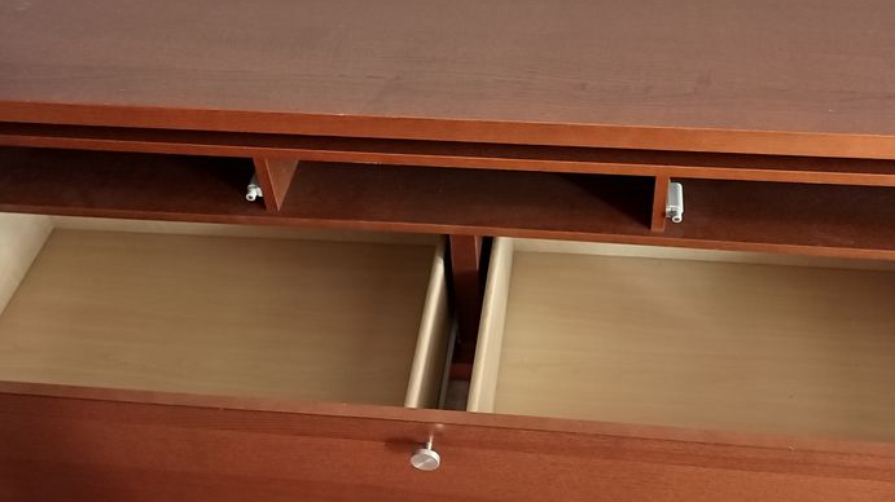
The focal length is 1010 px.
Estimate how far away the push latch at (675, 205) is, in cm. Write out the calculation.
Edges: (676, 181), (673, 223)
True size ≈ 5.1 cm
Size in the image = √((676 − 673)² + (223 − 181)²) = 42 px
Distance from the camera = focal length × true size / size in the image = 1010 × 5.1 / 42 = 122.6 cm
